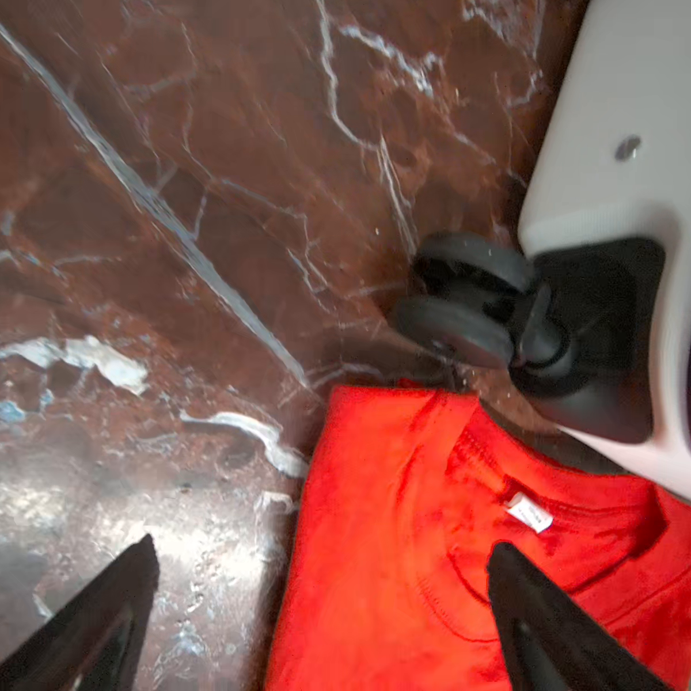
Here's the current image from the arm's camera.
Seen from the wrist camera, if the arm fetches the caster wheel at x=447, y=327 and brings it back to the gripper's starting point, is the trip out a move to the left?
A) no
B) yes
A
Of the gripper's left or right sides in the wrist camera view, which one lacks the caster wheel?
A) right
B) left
B
